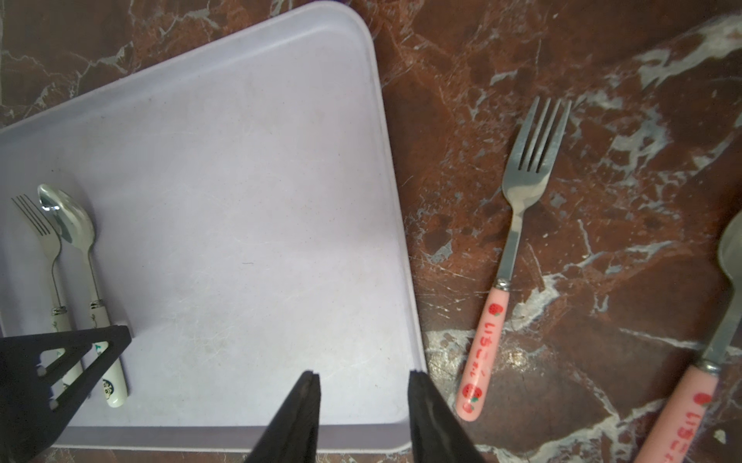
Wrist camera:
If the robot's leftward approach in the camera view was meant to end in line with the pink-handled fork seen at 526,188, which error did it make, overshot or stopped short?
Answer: overshot
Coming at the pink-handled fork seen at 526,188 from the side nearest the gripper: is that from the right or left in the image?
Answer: left
